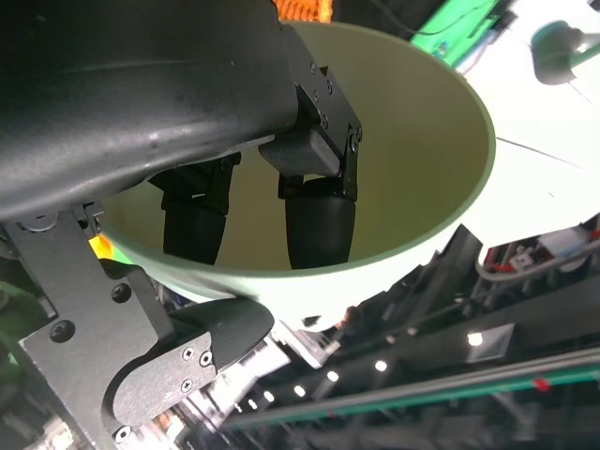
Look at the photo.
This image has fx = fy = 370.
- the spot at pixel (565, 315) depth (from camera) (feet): 11.4
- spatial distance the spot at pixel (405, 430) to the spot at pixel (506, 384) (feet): 4.4
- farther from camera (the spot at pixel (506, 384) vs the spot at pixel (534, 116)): spot at pixel (506, 384)
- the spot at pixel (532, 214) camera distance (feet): 6.6
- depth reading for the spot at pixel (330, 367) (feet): 19.1
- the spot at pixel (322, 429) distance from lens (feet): 16.5
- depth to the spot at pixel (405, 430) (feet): 13.1
